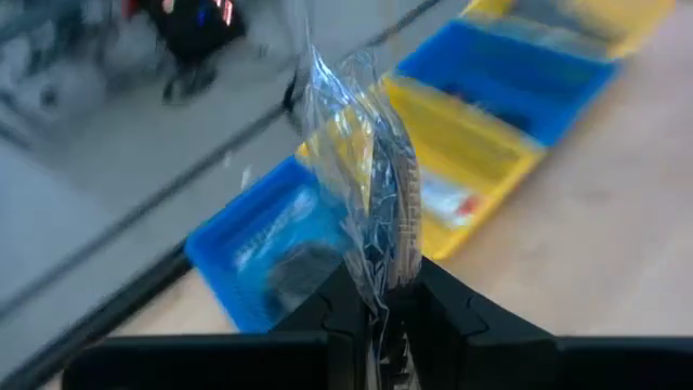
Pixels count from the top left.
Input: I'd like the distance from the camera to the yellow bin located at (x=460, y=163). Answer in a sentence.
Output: Its depth is about 32.1 centimetres.
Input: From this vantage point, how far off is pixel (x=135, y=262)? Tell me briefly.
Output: Looks like 152.3 centimetres.
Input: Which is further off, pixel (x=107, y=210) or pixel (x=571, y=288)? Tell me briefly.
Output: Pixel (x=107, y=210).
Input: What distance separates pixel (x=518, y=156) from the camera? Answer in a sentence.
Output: Pixel (x=518, y=156) sits about 26.0 centimetres away.
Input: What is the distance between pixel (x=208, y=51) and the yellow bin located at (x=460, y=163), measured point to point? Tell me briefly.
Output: Close to 247.3 centimetres.
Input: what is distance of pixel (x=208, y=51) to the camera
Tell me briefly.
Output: 234.2 centimetres from the camera.
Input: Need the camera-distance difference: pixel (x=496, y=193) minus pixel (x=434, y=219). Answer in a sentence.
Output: I'd say -6.0 centimetres.
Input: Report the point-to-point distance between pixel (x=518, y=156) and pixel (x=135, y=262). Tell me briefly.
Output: Looks like 167.7 centimetres.
